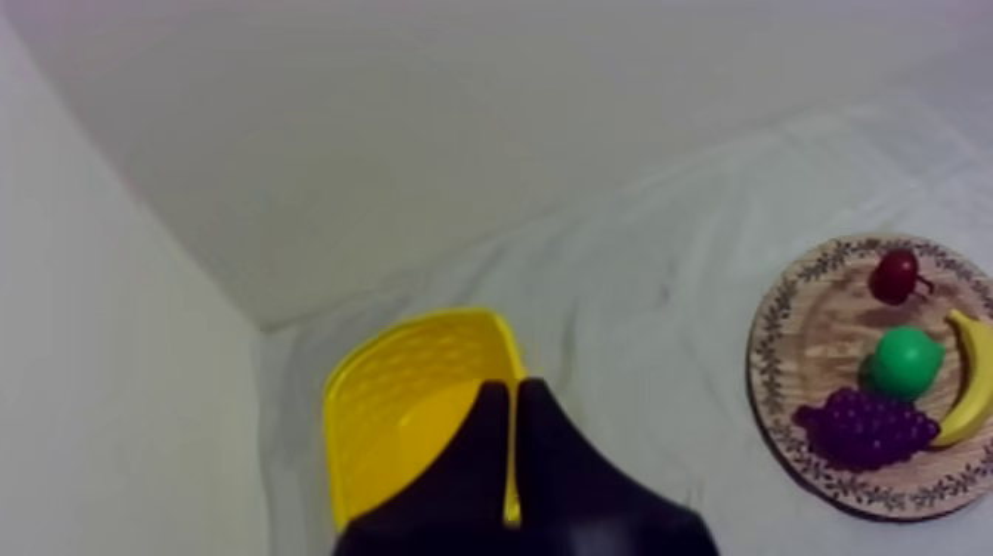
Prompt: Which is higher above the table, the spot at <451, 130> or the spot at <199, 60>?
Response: The spot at <199, 60>.

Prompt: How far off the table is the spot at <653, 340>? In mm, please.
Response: 0 millimeters.

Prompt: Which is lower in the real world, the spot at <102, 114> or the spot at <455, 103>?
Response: The spot at <455, 103>.

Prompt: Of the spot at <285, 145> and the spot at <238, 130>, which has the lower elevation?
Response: The spot at <285, 145>.

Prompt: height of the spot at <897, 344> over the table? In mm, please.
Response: 61 millimeters.

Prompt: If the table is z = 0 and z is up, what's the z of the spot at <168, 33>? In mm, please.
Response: 431 millimeters.

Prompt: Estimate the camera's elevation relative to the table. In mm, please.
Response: 521 millimeters.

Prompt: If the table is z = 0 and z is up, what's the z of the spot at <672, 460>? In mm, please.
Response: 0 millimeters.

